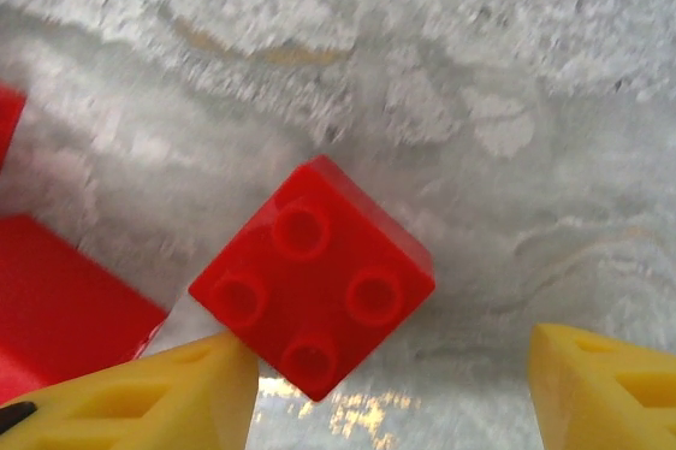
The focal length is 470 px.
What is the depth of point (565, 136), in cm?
9.5
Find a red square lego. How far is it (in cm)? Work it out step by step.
Position in the image: (313, 274)
Opposite edges: (251, 218), (381, 341)
Apparent size = sqrt((381 - 251)^2 + (341 - 218)^2) = 179 px
True size ≈ 3.1 cm
Depth = focal length * true size / apparent size = 470 * 3.1 / 179 = 8.1 cm
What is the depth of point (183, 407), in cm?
6.4
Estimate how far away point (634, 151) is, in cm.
9.5
